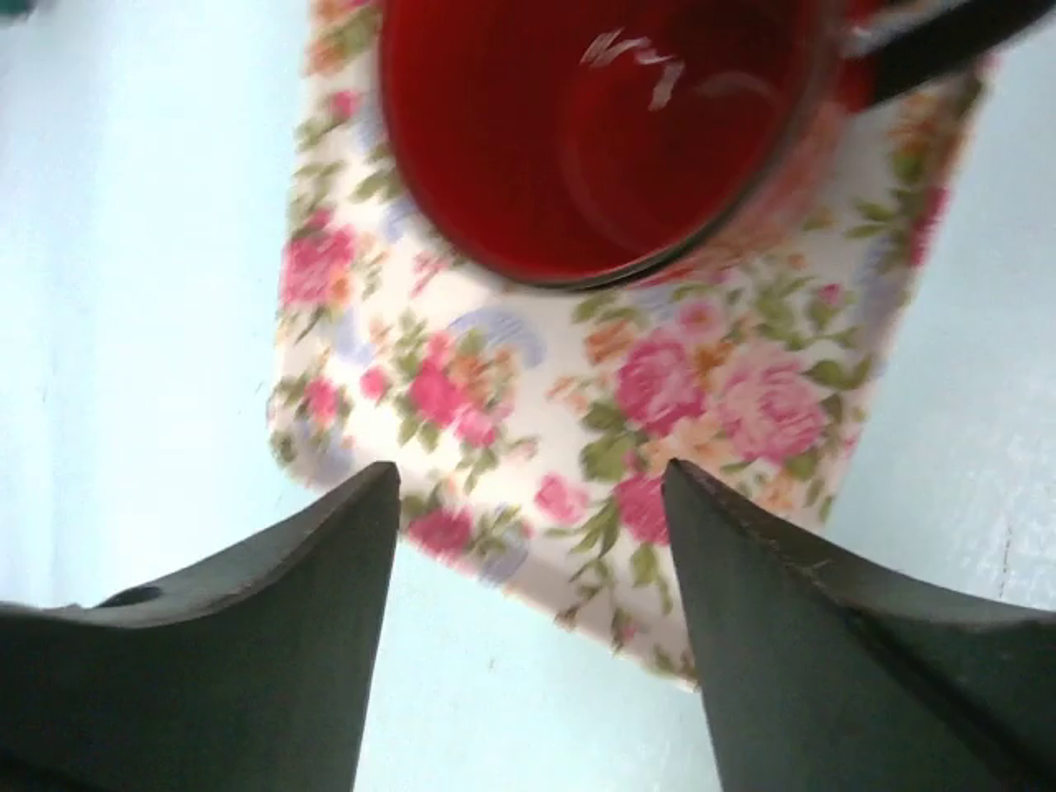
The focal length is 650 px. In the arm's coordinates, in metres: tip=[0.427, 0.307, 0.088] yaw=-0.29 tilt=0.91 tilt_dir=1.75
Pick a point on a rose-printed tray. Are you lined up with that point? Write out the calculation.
Rose-printed tray: at (530, 413)
Where the gripper would land, going straight down: (640, 432)
Error right in the image: about -0.040 m
Error up in the image: about 0.004 m
Image right, in the arm's axes = (cos(yaw), sin(yaw)) = (cos(-0.29), sin(-0.29)) = (0.958, -0.286)
Image up, in the arm's axes = (-sin(yaw), cos(yaw)) = (0.286, 0.958)
Move = error right * image right + error up * image up = -0.040 * (0.958, -0.286) + 0.004 * (0.286, 0.958) = (-0.037, 0.015) m
New position = tip + move = (0.427, 0.307) + (-0.037, 0.015) = (0.390, 0.322) m
Distance to move = sqrt((-0.037)^2 + 0.015^2) = 0.040 m
Lined up (within 0.02 m)? 0.040 >= 0.02, so no
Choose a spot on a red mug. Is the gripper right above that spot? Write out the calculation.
Red mug: at (591, 144)
Where the gripper would land, going straight down: (640, 432)
Error right in the image: about -0.012 m
Error up in the image: about 0.089 m
Image right, in the arm's axes = (cos(yaw), sin(yaw)) = (cos(-0.29), sin(-0.29)) = (0.958, -0.286)
Image up, in the arm's axes = (-sin(yaw), cos(yaw)) = (0.286, 0.958)
Move = error right * image right + error up * image up = -0.012 * (0.958, -0.286) + 0.089 * (0.286, 0.958) = (0.014, 0.089) m
New position = tip + move = (0.427, 0.307) + (0.014, 0.089) = (0.441, 0.396) m
Distance to move = sqrt(0.014^2 + 0.089^2) = 0.090 m
Lined up (within 0.02 m)? 0.090 >= 0.02, so no
